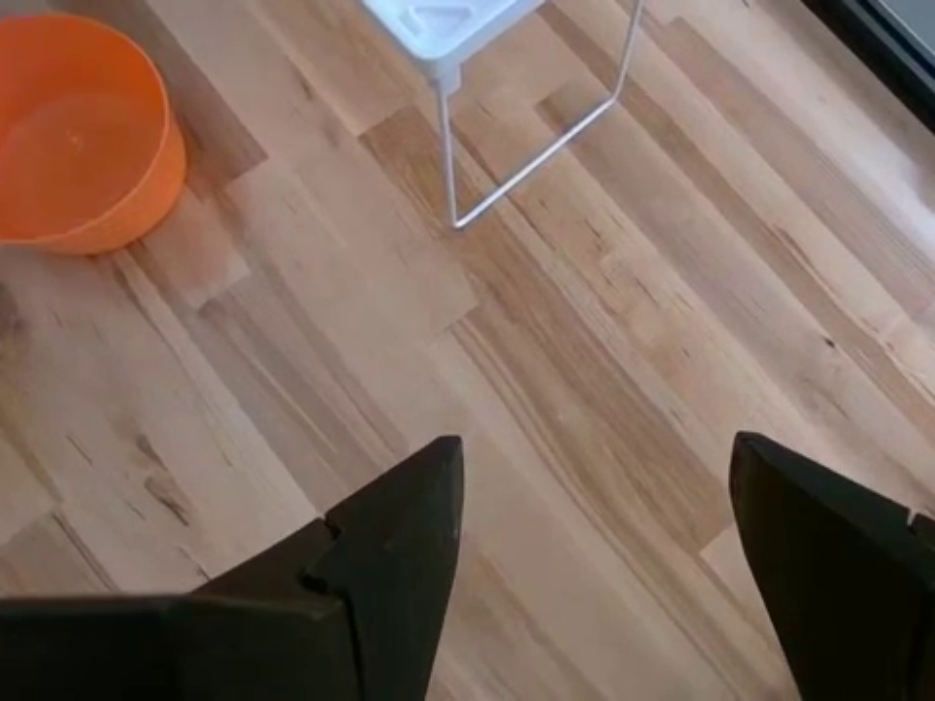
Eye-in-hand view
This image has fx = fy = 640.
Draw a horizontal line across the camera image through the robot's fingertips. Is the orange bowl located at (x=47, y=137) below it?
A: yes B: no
B: no
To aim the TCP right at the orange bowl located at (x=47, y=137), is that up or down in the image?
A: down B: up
B: up
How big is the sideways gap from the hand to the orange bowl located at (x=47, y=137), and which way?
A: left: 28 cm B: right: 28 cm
A: left: 28 cm
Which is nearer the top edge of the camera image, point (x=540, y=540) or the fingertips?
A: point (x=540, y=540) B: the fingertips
B: the fingertips
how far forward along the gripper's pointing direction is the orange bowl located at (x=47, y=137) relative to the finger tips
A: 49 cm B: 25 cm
B: 25 cm
